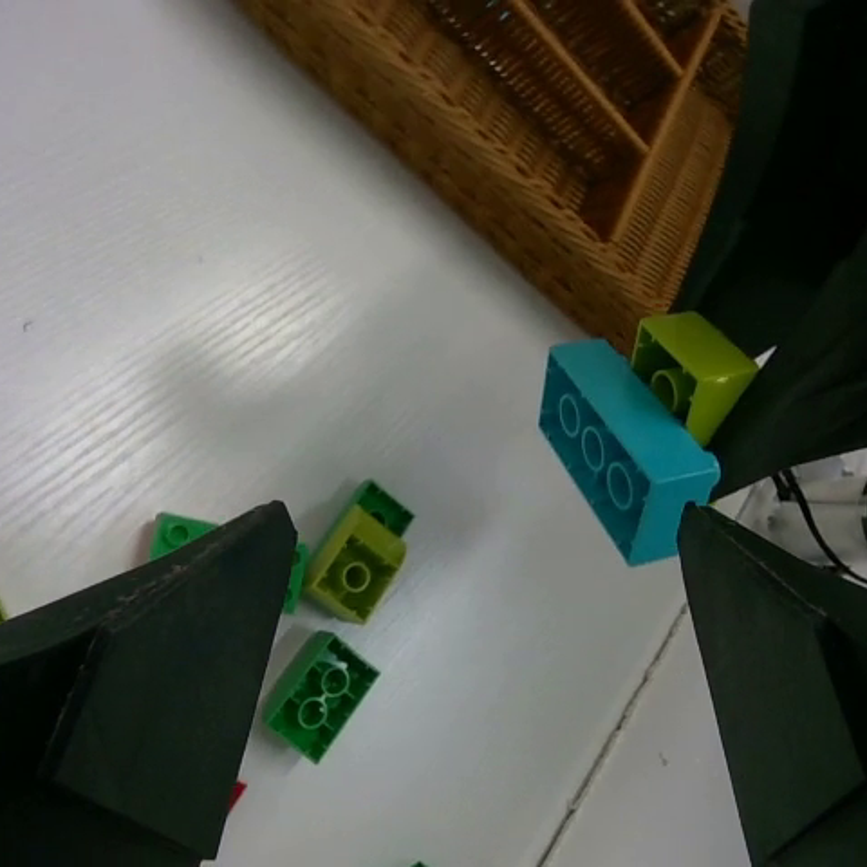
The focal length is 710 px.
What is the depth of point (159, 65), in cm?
33.5
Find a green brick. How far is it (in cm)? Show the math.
Pixel: (313, 703)
Endpoints: (285, 670), (349, 717)
Size in pixels = sqrt((349 - 285)^2 + (717 - 670)^2) = 79 px
Real size ≈ 3.6 cm
Distance from the camera = focal length * real size / size in pixels = 710 * 3.6 / 79 = 32.4 cm
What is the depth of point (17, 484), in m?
0.276
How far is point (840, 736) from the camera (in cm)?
7.9
